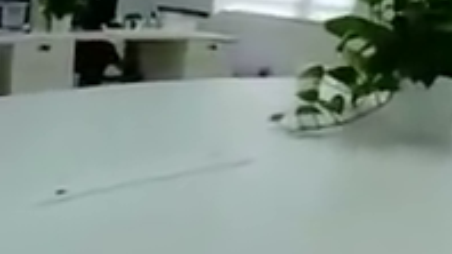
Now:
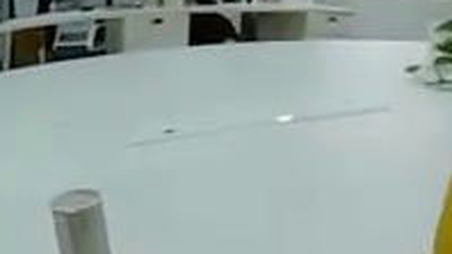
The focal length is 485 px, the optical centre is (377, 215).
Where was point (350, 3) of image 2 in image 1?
[230, 30]
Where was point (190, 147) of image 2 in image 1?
[81, 207]
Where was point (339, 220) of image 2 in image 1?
out of view
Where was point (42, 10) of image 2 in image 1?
out of view
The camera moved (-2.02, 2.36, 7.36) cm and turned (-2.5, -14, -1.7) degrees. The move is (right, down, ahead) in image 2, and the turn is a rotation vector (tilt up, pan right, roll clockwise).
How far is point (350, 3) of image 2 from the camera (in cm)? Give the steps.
Match in image 1: (230, 30)
Lens distortion: too large to triangulate
Depth by eye: about 388.1 cm
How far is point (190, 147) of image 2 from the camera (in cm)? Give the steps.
Match in image 1: (81, 207)
Lens distortion: too large to triangulate
Depth by eye: about 38.1 cm
